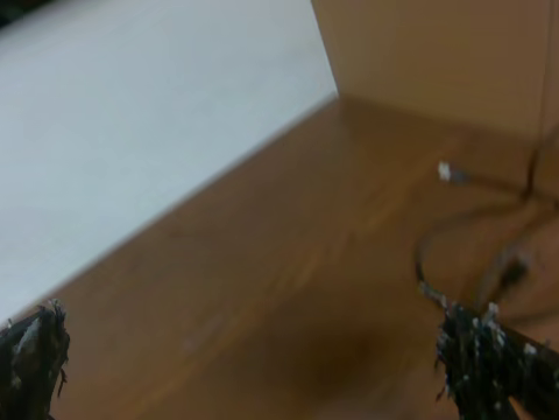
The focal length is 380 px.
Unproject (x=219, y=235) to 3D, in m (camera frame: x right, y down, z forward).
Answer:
(-0.101, 0.042, 0.625)

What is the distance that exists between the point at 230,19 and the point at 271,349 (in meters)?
0.552

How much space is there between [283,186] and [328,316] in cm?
28.0

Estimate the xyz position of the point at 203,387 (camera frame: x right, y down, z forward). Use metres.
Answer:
(-0.088, 0.205, 0.428)

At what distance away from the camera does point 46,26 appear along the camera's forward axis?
1.679ft

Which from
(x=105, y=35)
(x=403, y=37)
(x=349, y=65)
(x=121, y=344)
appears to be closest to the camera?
(x=121, y=344)

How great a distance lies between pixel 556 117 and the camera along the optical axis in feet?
1.671

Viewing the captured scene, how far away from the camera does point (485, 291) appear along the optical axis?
41.2 cm

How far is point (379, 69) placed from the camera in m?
0.704

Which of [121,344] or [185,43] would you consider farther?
[185,43]

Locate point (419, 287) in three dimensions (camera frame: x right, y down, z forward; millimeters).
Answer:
(155, 86, 438)

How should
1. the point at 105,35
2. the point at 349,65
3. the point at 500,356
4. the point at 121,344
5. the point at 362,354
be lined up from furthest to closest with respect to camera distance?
the point at 349,65
the point at 105,35
the point at 121,344
the point at 362,354
the point at 500,356

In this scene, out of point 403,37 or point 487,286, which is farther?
point 403,37

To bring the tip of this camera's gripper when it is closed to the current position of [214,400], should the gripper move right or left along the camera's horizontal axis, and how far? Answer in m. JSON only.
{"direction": "left", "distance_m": 0.063}

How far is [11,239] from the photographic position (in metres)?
0.588

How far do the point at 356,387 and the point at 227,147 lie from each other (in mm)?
513

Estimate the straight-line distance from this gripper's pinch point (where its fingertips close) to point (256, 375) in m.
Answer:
0.360

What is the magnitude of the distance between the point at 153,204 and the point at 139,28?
12.16 inches

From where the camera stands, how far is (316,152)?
2.336ft

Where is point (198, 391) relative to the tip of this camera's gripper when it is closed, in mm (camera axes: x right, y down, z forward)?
(-84, 174, 332)

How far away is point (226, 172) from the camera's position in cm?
76.7

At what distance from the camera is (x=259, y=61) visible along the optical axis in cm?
72.2

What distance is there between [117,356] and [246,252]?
9.13 inches

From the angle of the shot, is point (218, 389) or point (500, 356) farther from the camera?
point (218, 389)

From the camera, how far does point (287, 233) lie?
1.877ft

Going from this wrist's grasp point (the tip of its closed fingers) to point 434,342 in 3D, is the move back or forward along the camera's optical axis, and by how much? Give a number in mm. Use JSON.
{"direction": "forward", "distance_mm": 294}

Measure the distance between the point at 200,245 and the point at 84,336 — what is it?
0.225 metres
